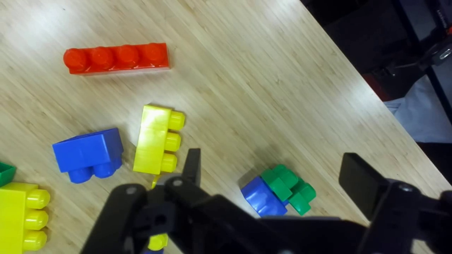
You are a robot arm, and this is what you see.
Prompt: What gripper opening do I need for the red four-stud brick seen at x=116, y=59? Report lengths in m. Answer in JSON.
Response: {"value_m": 0.034}

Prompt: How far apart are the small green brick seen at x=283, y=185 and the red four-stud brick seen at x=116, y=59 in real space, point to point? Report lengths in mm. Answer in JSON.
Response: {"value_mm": 276}

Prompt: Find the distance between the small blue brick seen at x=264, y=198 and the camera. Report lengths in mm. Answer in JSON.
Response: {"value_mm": 361}

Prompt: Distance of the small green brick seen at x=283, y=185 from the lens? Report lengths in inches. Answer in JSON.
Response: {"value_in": 13.7}

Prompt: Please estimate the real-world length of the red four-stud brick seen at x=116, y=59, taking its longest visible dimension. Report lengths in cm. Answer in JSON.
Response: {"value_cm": 12.6}

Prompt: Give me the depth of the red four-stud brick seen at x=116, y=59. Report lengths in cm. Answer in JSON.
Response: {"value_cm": 33.9}

